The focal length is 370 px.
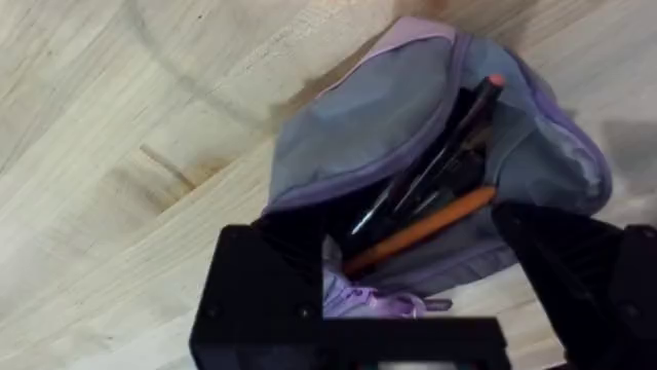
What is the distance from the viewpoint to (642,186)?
0.250 m

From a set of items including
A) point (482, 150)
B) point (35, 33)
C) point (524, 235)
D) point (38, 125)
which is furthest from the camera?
point (38, 125)

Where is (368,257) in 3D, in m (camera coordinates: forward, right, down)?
(0.219, 0.025, 0.040)

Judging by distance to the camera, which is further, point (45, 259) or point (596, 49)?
point (45, 259)

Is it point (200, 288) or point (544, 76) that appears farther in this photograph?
point (200, 288)

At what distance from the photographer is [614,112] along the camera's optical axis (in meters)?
0.225

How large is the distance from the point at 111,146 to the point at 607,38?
1.022ft

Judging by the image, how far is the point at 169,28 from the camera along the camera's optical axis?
21.5cm

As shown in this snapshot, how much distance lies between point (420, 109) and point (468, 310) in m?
0.239

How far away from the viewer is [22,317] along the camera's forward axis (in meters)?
0.369

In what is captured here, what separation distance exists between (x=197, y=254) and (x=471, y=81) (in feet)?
0.799

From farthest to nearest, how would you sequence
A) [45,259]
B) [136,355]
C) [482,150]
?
[136,355], [45,259], [482,150]

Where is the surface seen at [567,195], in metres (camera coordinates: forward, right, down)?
(0.186, 0.121, 0.003)

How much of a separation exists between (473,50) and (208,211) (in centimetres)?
20.9

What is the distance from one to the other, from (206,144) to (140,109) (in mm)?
47

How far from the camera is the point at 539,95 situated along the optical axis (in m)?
0.168

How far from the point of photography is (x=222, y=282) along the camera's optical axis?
0.445ft

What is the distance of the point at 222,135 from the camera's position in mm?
249

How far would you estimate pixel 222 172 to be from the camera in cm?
26.4

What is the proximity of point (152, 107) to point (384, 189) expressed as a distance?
0.518ft

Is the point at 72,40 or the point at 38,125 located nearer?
the point at 72,40

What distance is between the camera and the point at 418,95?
6.09 inches

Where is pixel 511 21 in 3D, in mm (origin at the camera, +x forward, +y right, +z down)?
(202, 100, -90)
